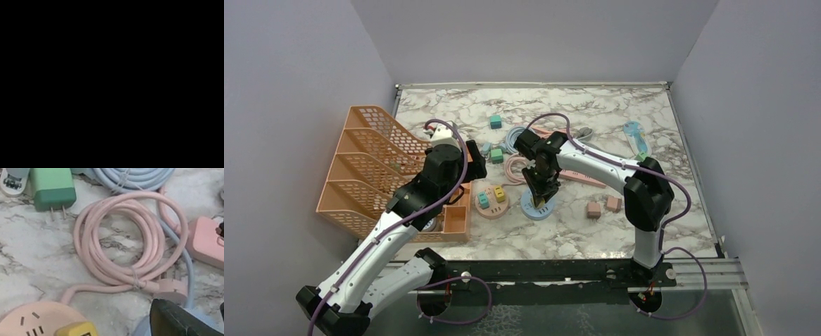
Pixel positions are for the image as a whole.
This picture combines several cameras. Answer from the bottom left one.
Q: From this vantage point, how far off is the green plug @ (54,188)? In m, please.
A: 0.379m
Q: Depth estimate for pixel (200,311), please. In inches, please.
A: 17.4in
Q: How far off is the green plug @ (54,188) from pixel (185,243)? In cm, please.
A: 15.0cm
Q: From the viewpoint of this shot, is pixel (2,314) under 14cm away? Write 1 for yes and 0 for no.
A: 0
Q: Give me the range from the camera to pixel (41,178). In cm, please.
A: 37.7cm
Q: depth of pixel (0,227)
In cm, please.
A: 37.6cm
